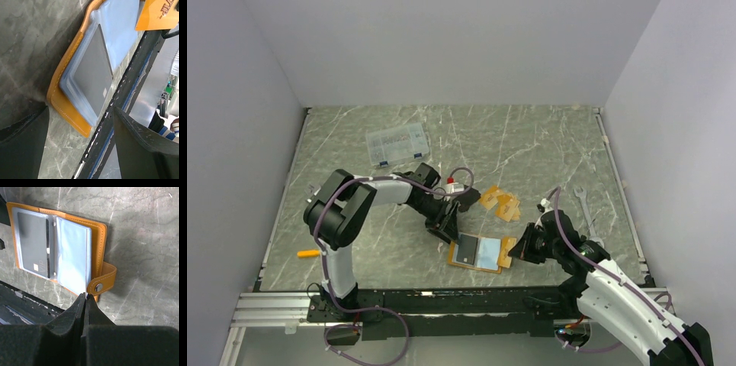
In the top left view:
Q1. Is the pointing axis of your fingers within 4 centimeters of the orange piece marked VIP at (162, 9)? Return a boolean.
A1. false

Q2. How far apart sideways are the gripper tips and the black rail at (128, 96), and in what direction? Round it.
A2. 8 centimeters right

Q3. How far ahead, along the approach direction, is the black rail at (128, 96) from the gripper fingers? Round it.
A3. 12 centimeters

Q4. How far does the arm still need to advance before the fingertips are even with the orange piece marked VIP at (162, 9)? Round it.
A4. 12 centimeters

